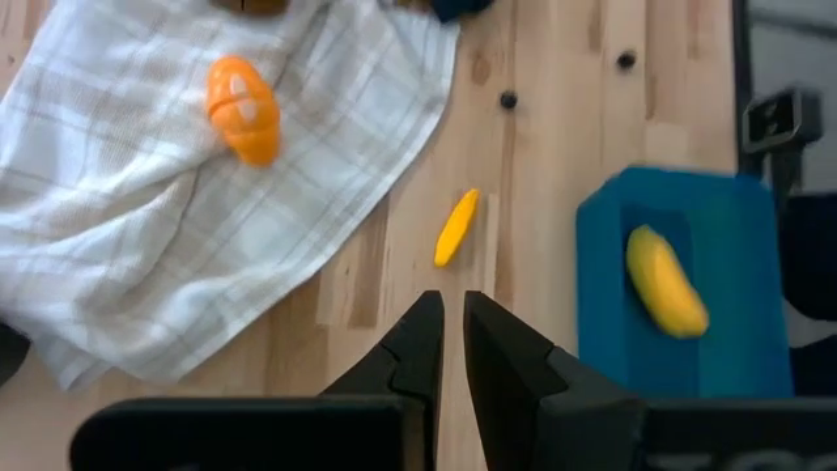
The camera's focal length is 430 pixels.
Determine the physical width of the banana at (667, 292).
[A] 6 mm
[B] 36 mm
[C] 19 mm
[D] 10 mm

[B]

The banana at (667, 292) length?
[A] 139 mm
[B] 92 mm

[B]

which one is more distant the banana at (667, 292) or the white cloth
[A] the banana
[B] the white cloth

[A]

